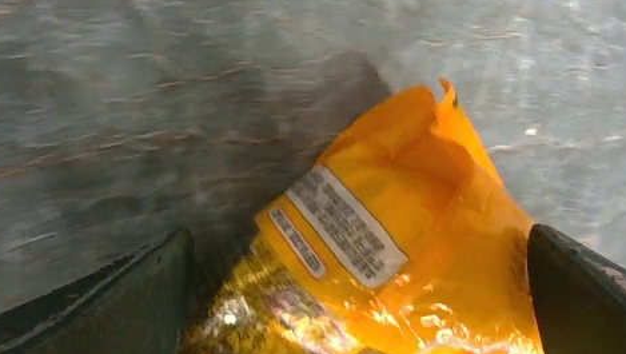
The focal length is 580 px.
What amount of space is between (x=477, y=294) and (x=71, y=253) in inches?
3.89

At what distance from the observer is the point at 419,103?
15.3 cm

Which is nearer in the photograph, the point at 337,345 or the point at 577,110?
the point at 337,345

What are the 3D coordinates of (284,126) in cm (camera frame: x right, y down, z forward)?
(-0.8, -1.4, 16.3)

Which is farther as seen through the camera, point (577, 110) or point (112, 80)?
point (577, 110)

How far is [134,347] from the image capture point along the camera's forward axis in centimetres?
11.4

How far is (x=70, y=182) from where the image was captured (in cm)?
14.1

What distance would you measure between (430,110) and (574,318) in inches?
2.56

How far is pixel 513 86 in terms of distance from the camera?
0.201 metres

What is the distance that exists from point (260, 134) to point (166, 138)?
0.084 ft

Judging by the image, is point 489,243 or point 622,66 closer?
point 489,243

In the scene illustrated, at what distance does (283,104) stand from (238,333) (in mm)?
62

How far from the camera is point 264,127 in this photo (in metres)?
0.161

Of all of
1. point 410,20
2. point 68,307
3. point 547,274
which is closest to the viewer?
point 68,307

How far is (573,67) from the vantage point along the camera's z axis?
21.3 cm

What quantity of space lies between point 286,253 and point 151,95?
0.050m

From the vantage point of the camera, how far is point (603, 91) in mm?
227

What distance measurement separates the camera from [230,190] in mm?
162

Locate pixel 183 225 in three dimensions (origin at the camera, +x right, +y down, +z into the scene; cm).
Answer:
(-3.4, 1.3, 15.8)

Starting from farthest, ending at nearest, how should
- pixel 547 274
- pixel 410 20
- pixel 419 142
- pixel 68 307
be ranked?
pixel 410 20, pixel 419 142, pixel 547 274, pixel 68 307

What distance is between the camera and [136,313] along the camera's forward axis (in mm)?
115

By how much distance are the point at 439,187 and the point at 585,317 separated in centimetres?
4.7

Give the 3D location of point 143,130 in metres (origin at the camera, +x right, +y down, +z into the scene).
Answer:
(-0.041, -0.012, 0.146)
